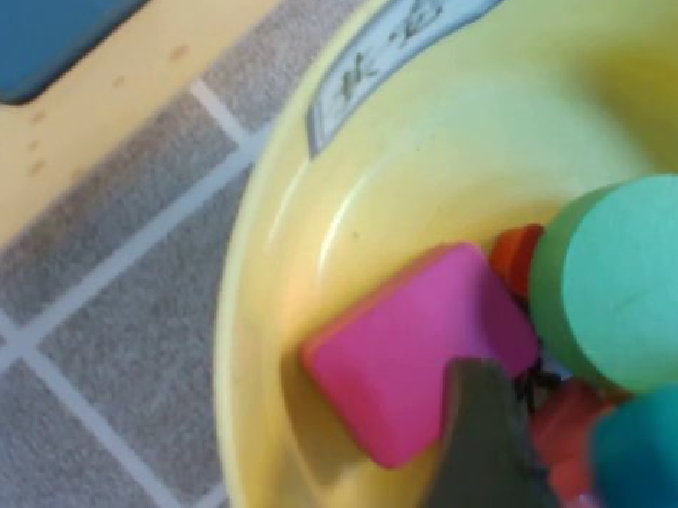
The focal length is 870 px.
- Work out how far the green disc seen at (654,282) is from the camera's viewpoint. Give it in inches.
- Around 5.4 inches.
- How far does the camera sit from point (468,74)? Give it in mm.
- Around 150 millimetres.
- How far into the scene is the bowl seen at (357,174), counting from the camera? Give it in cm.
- Around 15.1 centimetres.
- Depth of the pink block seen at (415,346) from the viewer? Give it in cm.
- Around 14.4 centimetres.
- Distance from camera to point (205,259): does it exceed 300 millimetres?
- No.
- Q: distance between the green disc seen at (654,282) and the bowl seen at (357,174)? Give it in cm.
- Around 5.1 centimetres.
